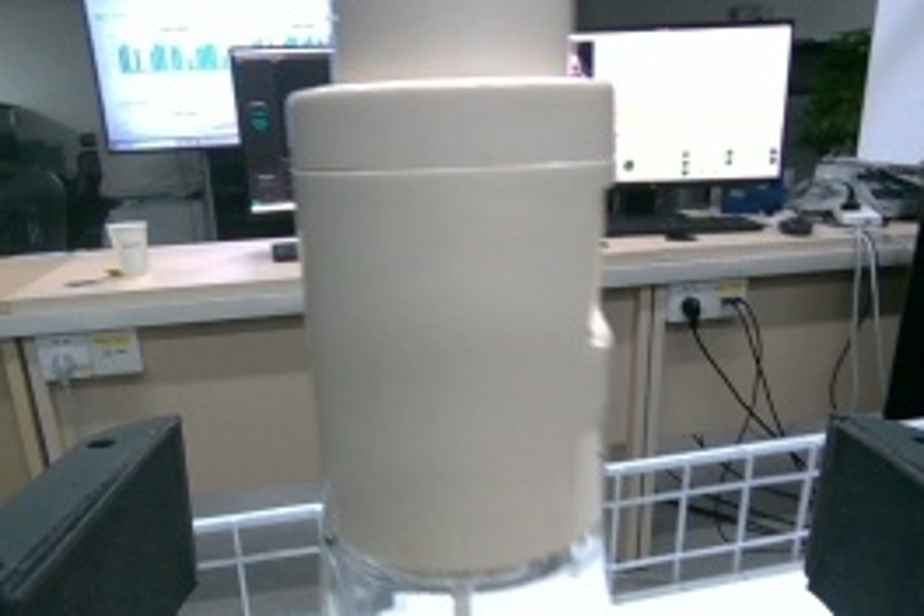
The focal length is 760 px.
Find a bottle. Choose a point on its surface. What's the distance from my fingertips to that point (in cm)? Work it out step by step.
Where the fingertips would meet: at (505, 446), depth ≈ 11.4 cm
Bottle: at (453, 134), depth ≈ 8.5 cm
Ahead = object depth − fingertip depth = 8.5 − 11.4 = -2.9 cm
Right of the fingertips ≈ -0.8 cm
Down from the fingertips ≈ -3.7 cm
Distance = √(ahead² + right² + down²) = √((-2.9)² + (-0.8)² + (-3.7)²) = 4.8 cm
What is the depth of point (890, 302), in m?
1.58
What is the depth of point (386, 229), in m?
0.09
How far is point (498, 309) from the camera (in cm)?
9.2
